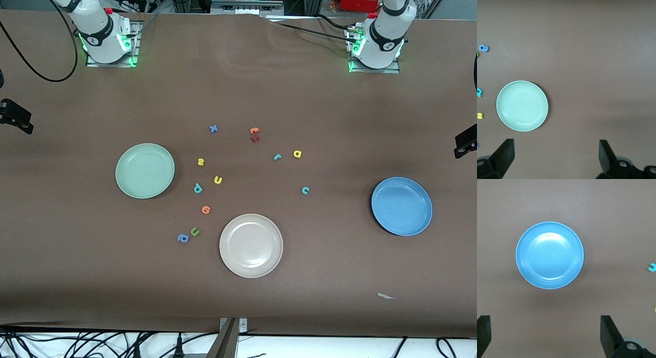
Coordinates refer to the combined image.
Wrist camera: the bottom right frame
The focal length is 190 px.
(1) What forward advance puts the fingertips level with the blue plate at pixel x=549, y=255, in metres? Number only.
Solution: 0.398
